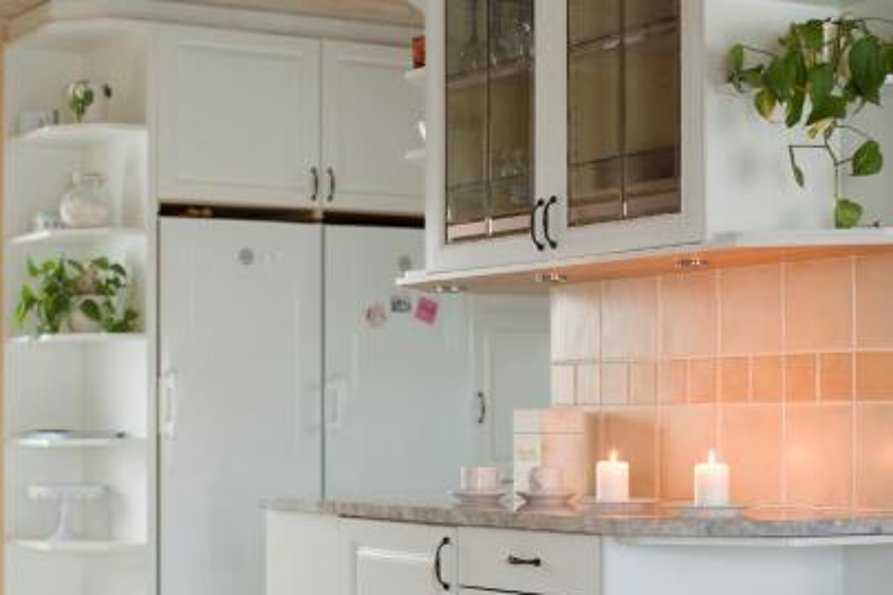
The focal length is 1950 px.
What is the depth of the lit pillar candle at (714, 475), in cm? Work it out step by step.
Endpoints: (710, 449), (712, 507)
Real size ~ 11.8 cm
Apparent size = sqrt((712 - 710)**2 + (507 - 449)**2) = 58 px
Distance from the camera = focal length * real size / apparent size = 1950 * 11.8 / 58 = 396.7 cm
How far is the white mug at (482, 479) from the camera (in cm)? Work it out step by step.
Endpoints: (460, 480), (499, 480)
Real size ~ 8.9 cm
Apparent size = 499 - 460 = 39 px
Distance from the camera = focal length * real size / apparent size = 1950 * 8.9 / 39 = 445.0 cm
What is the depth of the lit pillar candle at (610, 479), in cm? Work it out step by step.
Endpoints: (612, 449), (612, 503)
Real size ~ 11.4 cm
Apparent size = 503 - 449 = 54 px
Distance from the camera = focal length * real size / apparent size = 1950 * 11.4 / 54 = 411.7 cm
